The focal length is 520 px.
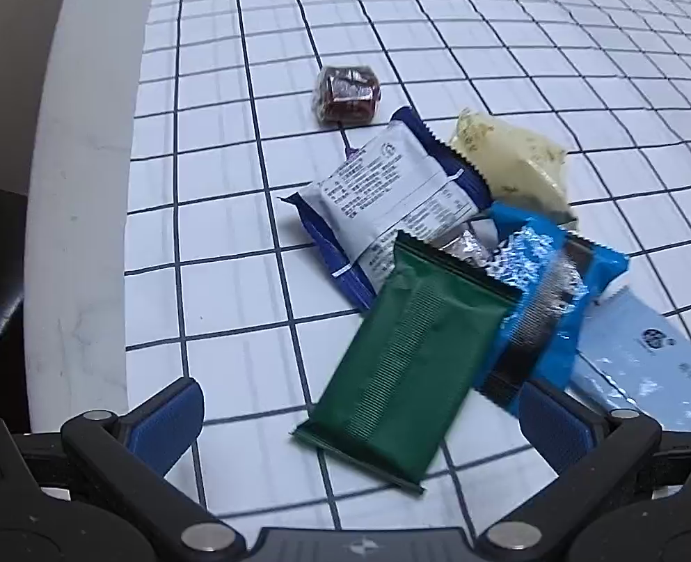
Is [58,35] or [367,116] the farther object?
[58,35]

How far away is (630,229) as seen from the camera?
0.860 ft

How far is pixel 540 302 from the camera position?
19.9cm

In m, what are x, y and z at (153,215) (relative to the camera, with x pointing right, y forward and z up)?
(-0.099, 0.255, 0.033)

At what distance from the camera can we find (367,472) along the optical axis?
19.2 centimetres

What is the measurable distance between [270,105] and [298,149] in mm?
44

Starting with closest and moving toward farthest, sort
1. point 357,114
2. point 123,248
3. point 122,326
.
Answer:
point 122,326 → point 123,248 → point 357,114

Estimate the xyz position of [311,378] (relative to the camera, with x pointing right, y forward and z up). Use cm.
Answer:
(-1.4, 21.2, -4.0)

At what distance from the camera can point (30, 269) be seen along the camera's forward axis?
0.768ft

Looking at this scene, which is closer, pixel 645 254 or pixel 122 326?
pixel 122 326

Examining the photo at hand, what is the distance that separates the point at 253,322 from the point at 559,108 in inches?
9.64

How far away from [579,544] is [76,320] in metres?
0.23

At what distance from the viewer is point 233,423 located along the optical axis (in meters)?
0.20

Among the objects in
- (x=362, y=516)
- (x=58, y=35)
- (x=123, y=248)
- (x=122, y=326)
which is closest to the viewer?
(x=362, y=516)

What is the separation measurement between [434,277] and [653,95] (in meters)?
0.29

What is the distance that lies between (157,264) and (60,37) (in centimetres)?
27.1

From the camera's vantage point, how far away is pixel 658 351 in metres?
0.20

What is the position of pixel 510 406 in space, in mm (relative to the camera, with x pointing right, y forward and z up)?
(68, 204, -52)

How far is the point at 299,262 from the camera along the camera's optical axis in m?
0.24

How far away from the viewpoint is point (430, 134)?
241 millimetres

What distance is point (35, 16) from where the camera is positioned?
2.550 feet

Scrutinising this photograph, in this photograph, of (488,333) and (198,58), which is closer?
(488,333)

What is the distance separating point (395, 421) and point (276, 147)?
16.8 centimetres
